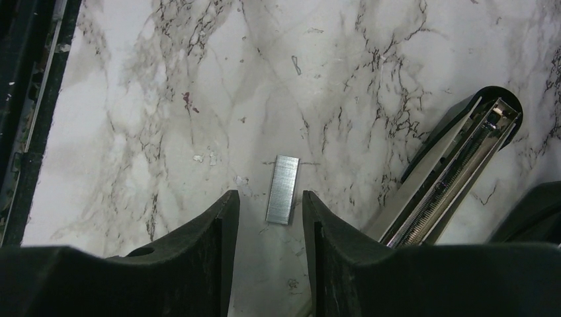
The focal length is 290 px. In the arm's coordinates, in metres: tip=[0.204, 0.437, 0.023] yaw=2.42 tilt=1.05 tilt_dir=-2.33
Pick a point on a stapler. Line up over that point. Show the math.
Stapler: at (477, 127)
Going straight down, the gripper lands at: (271, 197)
Error right in the image ≈ 0.103 m
Error up in the image ≈ 0.034 m
Image right, in the arm's axes = (cos(yaw), sin(yaw)) = (cos(2.42), sin(2.42)) = (-0.751, 0.661)
Image up, in the arm's axes = (-sin(yaw), cos(yaw)) = (-0.661, -0.751)
Move = error right × image right + error up × image up = 0.103 × (-0.751, 0.661) + 0.034 × (-0.661, -0.751) = (-0.100, 0.043) m
New position = tip + move = (0.204, 0.437) + (-0.100, 0.043) = (0.104, 0.480) m
Length of the move = √((-0.100)² + 0.043²) = 0.109 m
Lined up to begin with (within 0.02 m)? 0.109 ≥ 0.02, so no
